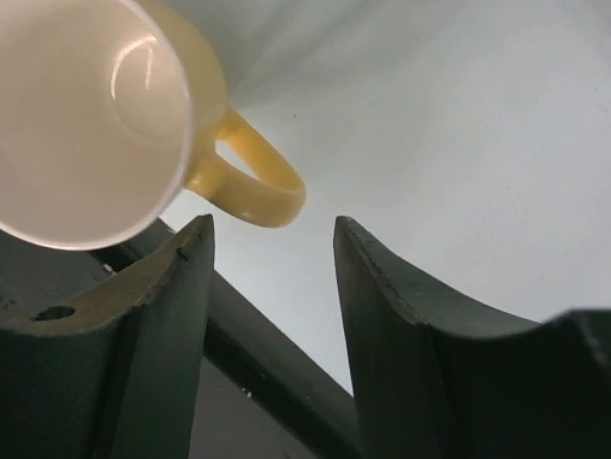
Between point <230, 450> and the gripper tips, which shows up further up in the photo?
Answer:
the gripper tips
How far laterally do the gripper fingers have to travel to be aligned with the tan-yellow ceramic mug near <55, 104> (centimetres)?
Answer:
8.7 left
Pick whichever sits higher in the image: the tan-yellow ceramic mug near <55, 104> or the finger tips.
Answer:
the tan-yellow ceramic mug near <55, 104>
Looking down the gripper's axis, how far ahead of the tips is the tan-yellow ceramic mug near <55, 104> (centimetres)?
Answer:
5.8
